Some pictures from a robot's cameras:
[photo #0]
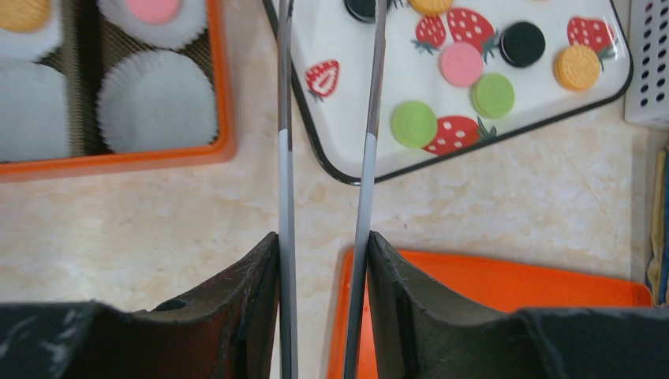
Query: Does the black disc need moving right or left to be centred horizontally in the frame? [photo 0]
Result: left
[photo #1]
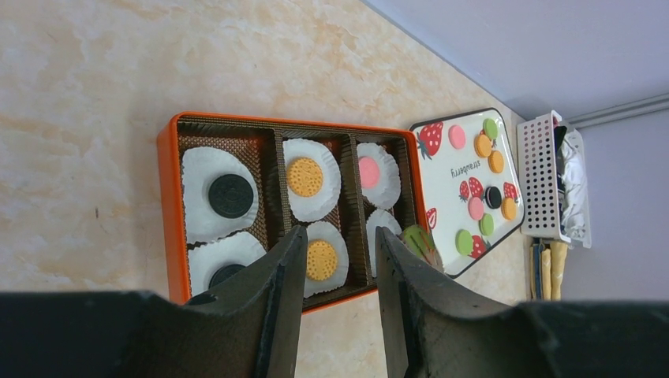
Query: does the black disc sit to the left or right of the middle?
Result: left
